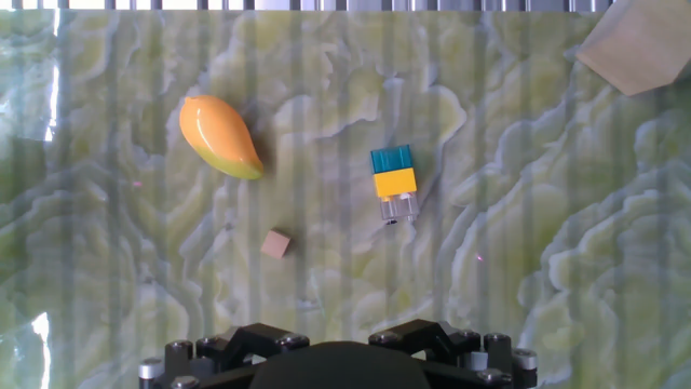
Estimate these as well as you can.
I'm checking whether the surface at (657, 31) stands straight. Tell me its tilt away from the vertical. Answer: 84°.
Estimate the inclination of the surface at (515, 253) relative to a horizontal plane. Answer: 0°.
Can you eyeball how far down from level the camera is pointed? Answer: 89°.
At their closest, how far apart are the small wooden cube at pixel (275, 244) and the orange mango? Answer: 4.4 centimetres.
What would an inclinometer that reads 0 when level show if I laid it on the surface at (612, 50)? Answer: 89°.
